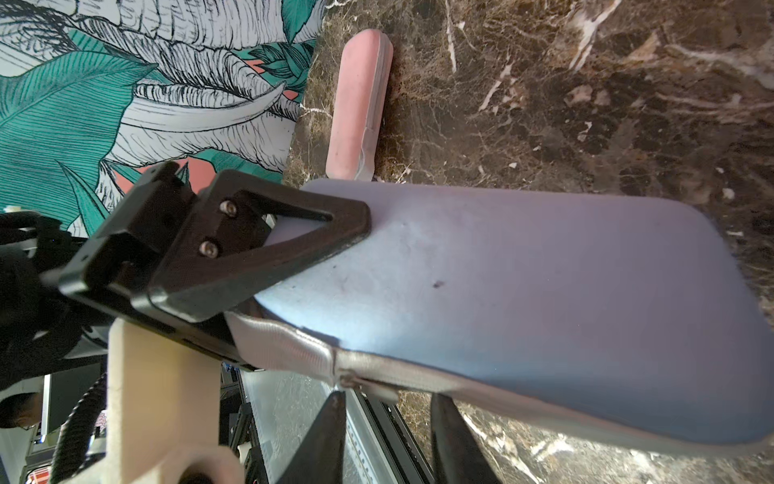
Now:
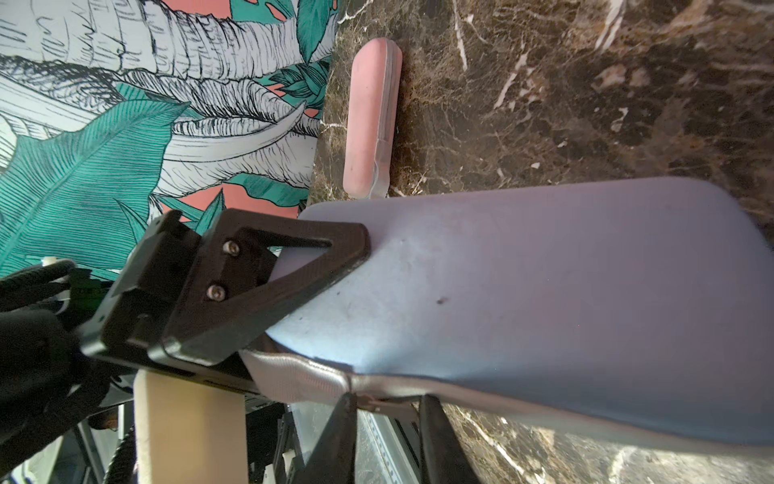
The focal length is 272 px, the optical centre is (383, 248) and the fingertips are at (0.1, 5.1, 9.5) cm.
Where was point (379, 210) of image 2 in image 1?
[382, 192]
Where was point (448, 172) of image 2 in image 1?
[432, 165]
